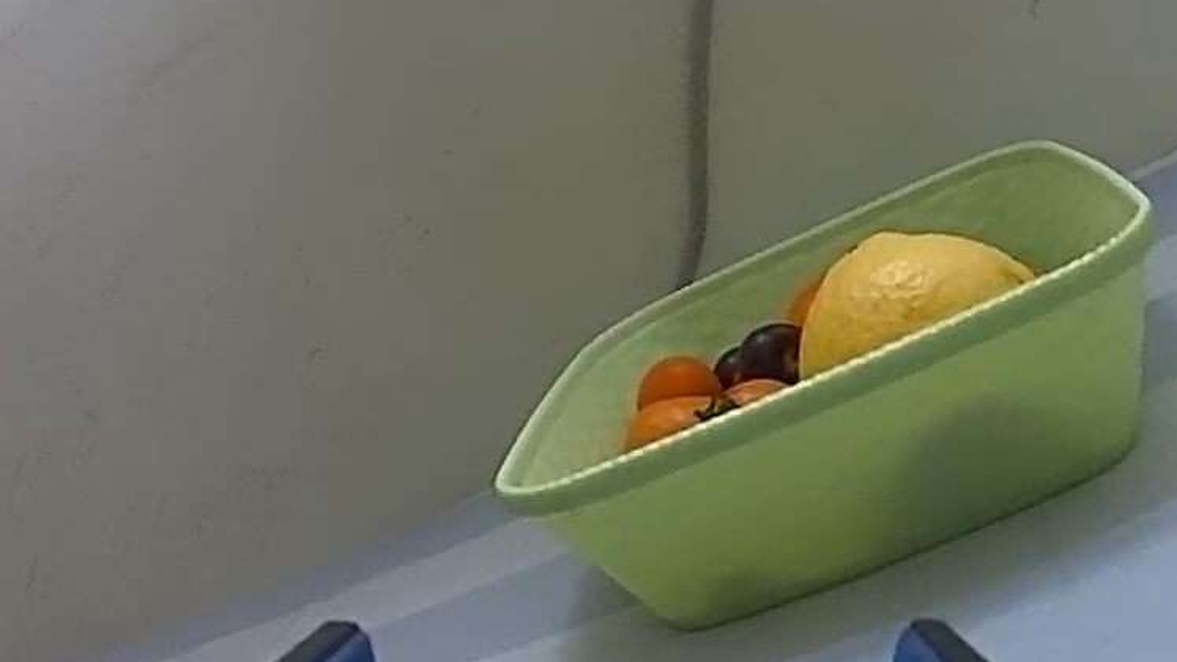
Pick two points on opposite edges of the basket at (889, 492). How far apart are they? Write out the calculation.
Physical size ≈ 15.1 cm
Edges: (545, 527), (1148, 269)
Size in pixels = √((1148 - 545)² + (527 - 269)²) = 656 px
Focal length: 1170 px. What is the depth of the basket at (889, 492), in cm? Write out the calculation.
Distance = focal length × physical size / size in pixels = 1170 × 15.1 / 656 = 26.9 cm
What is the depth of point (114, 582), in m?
0.559
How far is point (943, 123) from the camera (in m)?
0.479
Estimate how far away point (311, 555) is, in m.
0.549
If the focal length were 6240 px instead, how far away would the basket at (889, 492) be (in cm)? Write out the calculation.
Distance = focal length × physical size / size in pixels = 6240 × 15.1 / 656 = 143.6 cm
